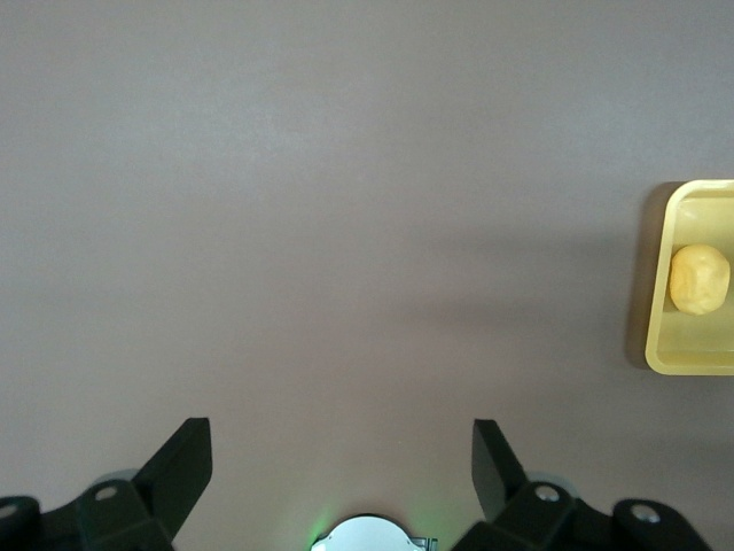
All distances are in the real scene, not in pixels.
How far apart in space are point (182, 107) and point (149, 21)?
110mm

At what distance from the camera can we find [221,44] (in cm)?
56.6

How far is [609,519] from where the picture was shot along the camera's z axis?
102 millimetres

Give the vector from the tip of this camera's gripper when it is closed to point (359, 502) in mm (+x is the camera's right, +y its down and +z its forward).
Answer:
(-7, 295, 548)

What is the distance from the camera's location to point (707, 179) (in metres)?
0.573

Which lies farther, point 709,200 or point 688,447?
point 688,447

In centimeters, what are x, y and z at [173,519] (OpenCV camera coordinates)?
(-5.6, 6.8, 12.5)

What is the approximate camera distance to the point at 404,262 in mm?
617

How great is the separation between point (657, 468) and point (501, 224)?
0.448 m

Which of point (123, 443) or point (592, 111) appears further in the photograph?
point (123, 443)

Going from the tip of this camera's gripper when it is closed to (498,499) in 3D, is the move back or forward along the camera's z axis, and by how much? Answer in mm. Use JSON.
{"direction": "back", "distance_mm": 46}

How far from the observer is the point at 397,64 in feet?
1.834

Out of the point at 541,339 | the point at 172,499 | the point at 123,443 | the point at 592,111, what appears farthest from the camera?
the point at 123,443

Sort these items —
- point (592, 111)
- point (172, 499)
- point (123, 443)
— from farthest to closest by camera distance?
point (123, 443) → point (592, 111) → point (172, 499)

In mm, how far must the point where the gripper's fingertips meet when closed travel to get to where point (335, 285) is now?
471

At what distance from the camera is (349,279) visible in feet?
2.059

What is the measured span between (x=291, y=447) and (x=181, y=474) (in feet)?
1.990

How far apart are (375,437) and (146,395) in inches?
14.32

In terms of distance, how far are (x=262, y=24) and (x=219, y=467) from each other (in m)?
0.653

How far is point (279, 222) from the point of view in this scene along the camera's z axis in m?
0.614

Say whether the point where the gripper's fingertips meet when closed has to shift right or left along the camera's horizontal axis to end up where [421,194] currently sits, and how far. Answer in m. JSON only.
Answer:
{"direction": "right", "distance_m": 0.078}

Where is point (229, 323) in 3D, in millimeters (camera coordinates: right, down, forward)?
(-207, 63, 654)

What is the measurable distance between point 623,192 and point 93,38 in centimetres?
72.1

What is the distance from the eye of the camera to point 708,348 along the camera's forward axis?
623 mm

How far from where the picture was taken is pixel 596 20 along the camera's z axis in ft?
1.751

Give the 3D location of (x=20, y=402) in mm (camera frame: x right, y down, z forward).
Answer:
(-562, 195, 706)

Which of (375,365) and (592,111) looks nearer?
(592,111)
